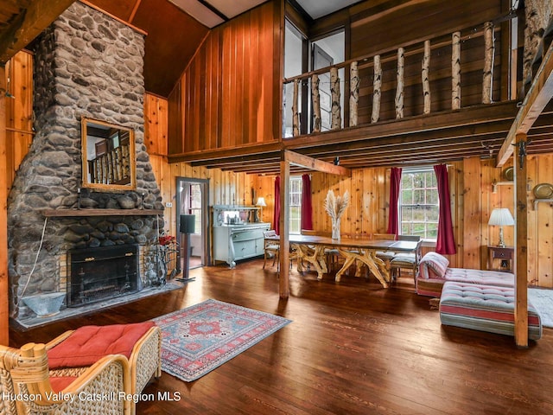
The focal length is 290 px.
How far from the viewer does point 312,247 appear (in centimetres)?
649

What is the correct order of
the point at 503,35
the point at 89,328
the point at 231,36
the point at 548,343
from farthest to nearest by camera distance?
the point at 231,36 > the point at 503,35 > the point at 548,343 > the point at 89,328

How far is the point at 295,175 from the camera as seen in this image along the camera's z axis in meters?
8.05

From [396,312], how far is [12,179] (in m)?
5.52

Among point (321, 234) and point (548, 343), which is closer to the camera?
point (548, 343)

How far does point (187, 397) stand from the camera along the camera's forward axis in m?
2.17

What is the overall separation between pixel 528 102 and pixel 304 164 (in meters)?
2.91

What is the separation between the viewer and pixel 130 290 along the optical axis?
4758 millimetres

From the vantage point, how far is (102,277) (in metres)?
4.42

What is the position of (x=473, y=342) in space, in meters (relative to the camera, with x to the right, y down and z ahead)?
(2.03, 1.40, 3.04)

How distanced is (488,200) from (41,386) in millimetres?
6741

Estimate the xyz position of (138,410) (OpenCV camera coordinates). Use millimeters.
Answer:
(-956, 1405, 2039)

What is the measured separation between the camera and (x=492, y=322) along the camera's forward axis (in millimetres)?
3240

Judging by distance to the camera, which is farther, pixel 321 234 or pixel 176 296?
pixel 321 234

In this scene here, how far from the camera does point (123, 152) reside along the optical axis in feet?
15.6

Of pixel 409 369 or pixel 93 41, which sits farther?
pixel 93 41

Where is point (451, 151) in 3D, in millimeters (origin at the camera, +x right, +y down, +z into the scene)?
(2986, -951, 5020)

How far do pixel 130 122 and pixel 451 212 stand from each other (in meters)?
6.26

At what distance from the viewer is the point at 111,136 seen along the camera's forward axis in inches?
181

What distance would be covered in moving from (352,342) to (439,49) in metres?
4.22

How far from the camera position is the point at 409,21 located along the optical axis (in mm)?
4691

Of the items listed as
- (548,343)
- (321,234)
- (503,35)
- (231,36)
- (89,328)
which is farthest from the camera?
(321,234)

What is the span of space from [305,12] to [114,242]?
5176mm
